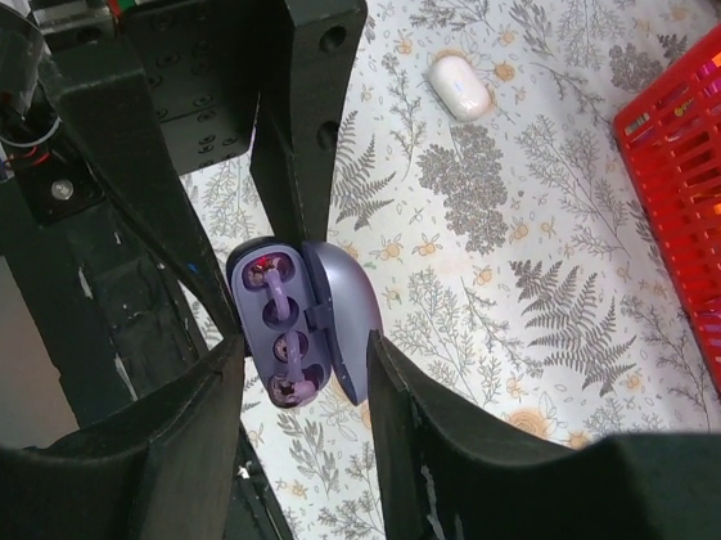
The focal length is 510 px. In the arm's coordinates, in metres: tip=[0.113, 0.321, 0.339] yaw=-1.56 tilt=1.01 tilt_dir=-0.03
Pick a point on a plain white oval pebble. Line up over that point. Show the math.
Plain white oval pebble: at (462, 85)
Going straight down, the gripper lands at: (301, 346)
Gap right in the picture ≈ 0.165 m
Gap up in the picture ≈ 0.252 m
Picture right, in the arm's axes = (cos(yaw), sin(yaw)) = (cos(-1.56), sin(-1.56)) = (0.011, -1.000)
Picture up, in the arm's axes = (-sin(yaw), cos(yaw)) = (1.000, 0.011)
Move = gap right × picture right + gap up × picture up = 0.165 × (0.011, -1.000) + 0.252 × (1.000, 0.011) = (0.254, -0.162) m
Target = tip + move = (0.113, 0.321) + (0.254, -0.162) = (0.367, 0.159) m
Distance to move = √(0.254² + (-0.162)²) = 0.301 m
Lined up already (within 0.02 m)? 0.301 ≥ 0.02, so no
